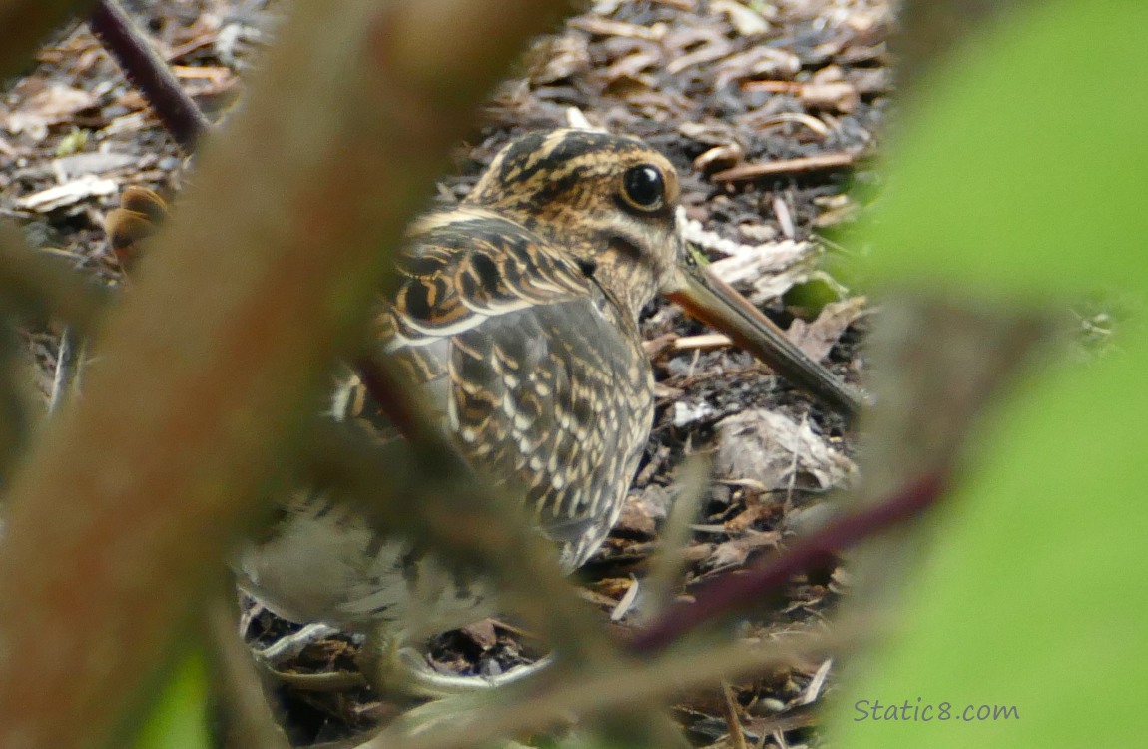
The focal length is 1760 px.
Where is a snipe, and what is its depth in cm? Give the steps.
Pixel: (511, 366)
Endpoints: (292, 618), (678, 182)
Size in the image = √((678 - 292)² + (618 - 182)²) = 582 px
Real size ≈ 13.2 cm
Depth = focal length · real size / size in the image = 1760 · 13.2 / 582 = 39.9 cm
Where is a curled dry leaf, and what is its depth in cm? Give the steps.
Pixel: (778, 452)
Endpoints: (718, 437), (856, 472)
Size in the image = √((856 - 718)² + (472 - 437)²) = 142 px
Real size ≈ 3.9 cm
Depth = focal length · real size / size in the image = 1760 · 3.9 / 142 = 48.3 cm
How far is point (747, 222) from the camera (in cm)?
58.3
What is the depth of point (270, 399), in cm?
19.3
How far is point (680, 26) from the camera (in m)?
0.693
